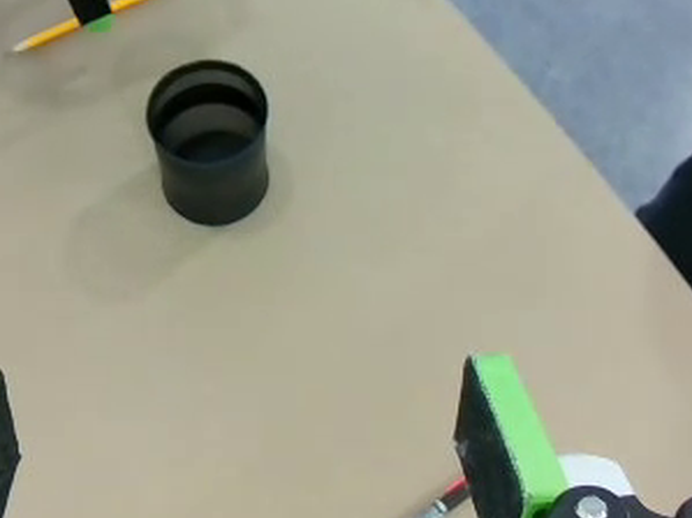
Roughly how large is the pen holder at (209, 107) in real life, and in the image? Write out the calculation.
True size: about 12.1 cm
Edges: (207, 61), (207, 225)
Size in pixels = 225 - 61 = 164 px
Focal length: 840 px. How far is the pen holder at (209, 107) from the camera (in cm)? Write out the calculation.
Depth = focal length * true size / size in pixels = 840 * 12.1 / 164 = 62.0 cm
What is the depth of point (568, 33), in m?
1.840
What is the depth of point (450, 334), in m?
0.571
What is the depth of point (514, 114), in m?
0.654
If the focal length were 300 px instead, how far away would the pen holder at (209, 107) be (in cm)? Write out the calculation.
Depth = focal length * true size / size in pixels = 300 * 12.1 / 164 = 22.1 cm
